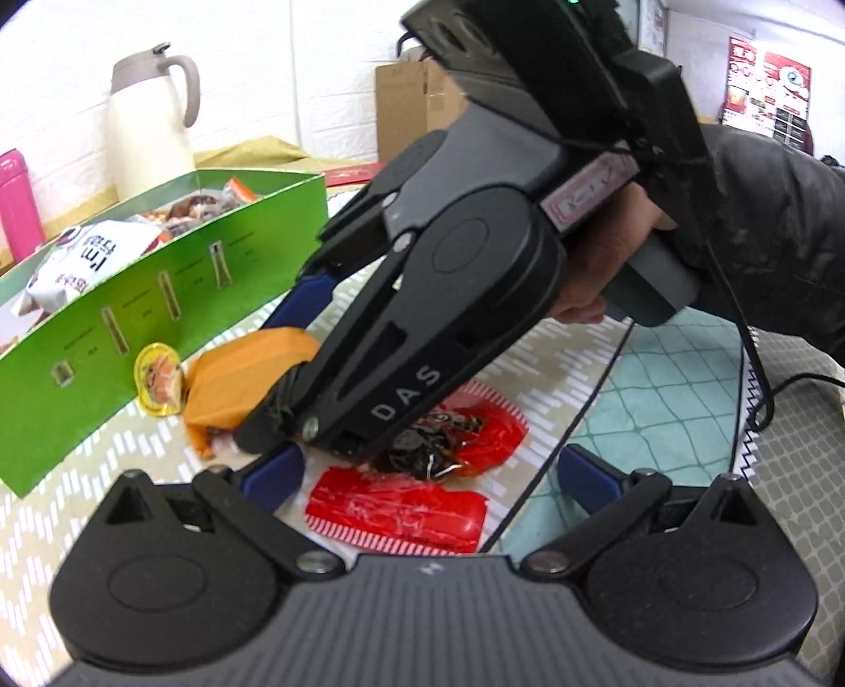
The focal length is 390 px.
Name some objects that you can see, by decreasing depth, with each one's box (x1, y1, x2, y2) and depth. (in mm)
- cardboard box: [375, 60, 468, 163]; 707 mm
- yellow candy packet: [134, 343, 184, 417]; 158 mm
- red snack packet: [436, 380, 529, 477]; 156 mm
- red snack packet: [305, 467, 487, 555]; 123 mm

